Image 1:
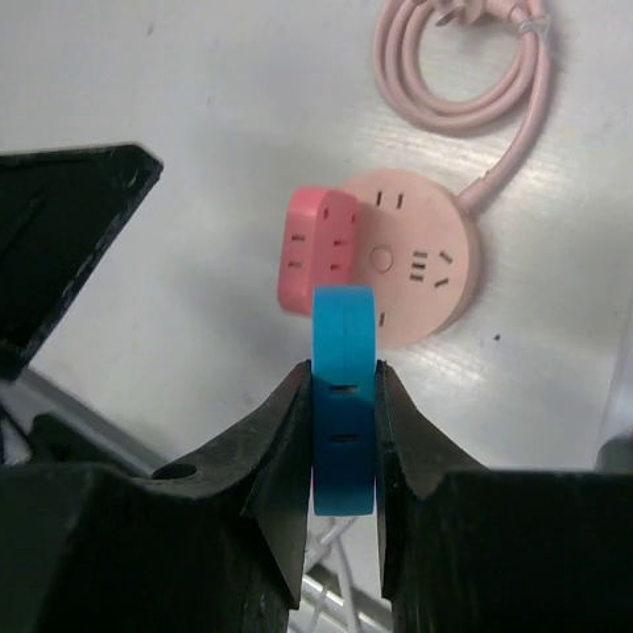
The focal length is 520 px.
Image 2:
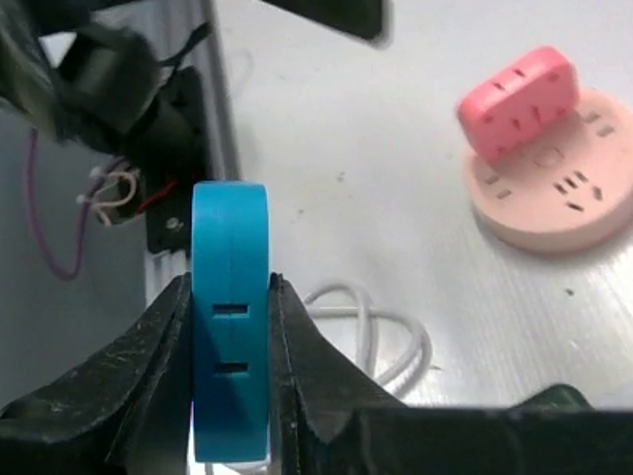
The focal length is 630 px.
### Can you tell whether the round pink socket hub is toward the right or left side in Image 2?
Right

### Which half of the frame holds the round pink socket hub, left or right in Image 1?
Right

